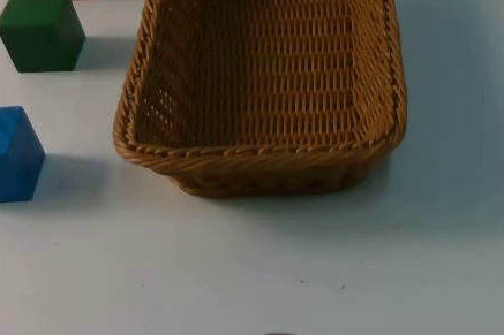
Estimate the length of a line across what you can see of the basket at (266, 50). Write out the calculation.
Real size ≈ 19.7 cm
Opposite edges: (130, 62), (402, 53)
Size in the image = √((402 − 130)² + (62 − 53)²) = 272 px
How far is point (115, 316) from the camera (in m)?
0.45
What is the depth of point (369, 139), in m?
0.46
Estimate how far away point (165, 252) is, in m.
0.48
